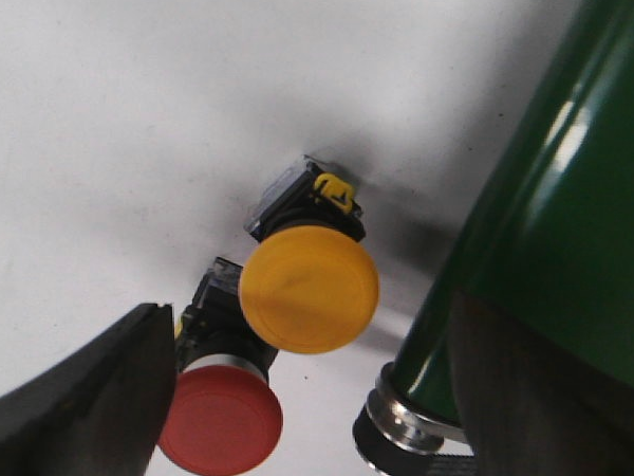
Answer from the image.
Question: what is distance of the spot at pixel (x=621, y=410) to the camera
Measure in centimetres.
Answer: 7.3 centimeters

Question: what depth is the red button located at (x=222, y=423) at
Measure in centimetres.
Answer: 15.5 centimeters

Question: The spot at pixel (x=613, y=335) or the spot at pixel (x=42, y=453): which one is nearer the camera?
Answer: the spot at pixel (x=42, y=453)

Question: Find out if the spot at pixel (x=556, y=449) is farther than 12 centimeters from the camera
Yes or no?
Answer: no

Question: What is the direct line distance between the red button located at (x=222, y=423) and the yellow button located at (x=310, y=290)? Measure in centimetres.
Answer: 5.0 centimeters

